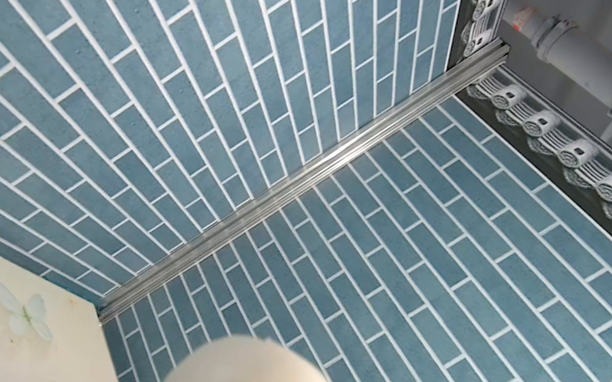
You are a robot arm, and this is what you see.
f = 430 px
### Between the spot at <426, 232> and the spot at <100, 209>, what's the distance (centimetres)? A rough figure will do. Tell me briefly.
57 cm or so.

### Has the spot at <78, 114> got more than 20 cm of space between it and the camera? (Y/N)
Y

### quick q: the spot at <599, 357> farther from cam than the spot at <23, 229>? (Y/N)
Y

### Which is closer to the camera if you compare the spot at <426, 232> and the spot at <100, 209>? Tell me briefly.
The spot at <100, 209> is the nearer one.

### If I'm looking through this camera, how far away is the spot at <81, 323> (centimetres)? A rough figure will do. Tell me briefly.
The spot at <81, 323> sits about 68 cm away.

### Determine the distance from the spot at <599, 357> to the spot at <81, 323>. Measure in centimetres. A rough figure will do. Tell me briefly.
It's about 82 cm.

### Determine the distance from the spot at <23, 229> to the spot at <444, 42>. Measure in centimetres. A rough figure will do. Tell me briefly.
Looks like 78 cm.

